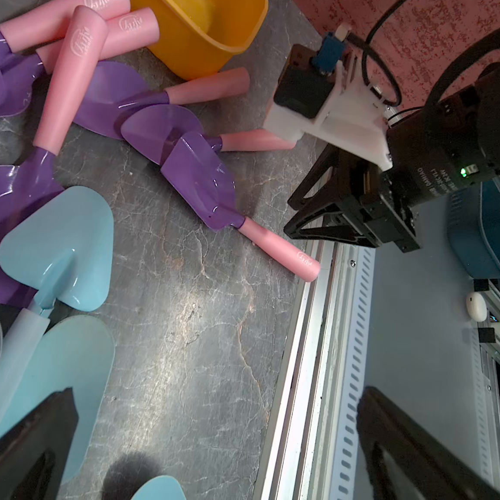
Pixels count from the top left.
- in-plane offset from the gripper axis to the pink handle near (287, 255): Right 0.081 metres / down 0.072 metres
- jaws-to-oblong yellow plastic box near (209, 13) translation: Left 0.005 metres / up 0.160 metres / forward 0.397 metres
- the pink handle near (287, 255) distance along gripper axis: 0.214 metres
